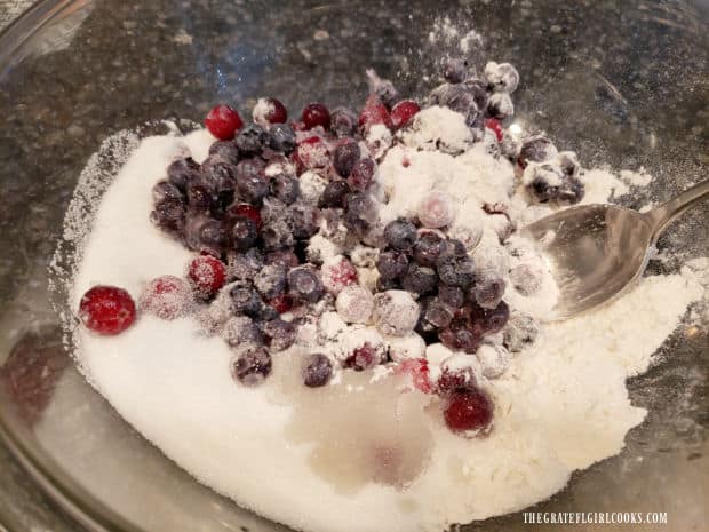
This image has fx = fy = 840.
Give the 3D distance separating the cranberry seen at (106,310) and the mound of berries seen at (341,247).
3.1 inches
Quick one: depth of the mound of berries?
11.1 inches
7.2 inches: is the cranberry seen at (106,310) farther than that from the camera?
yes
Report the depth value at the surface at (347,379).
10.2 inches
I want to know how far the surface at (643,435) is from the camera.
9.9 inches
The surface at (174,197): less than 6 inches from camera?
no
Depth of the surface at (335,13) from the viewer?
13.3 inches
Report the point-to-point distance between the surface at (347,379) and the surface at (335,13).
6.2 inches
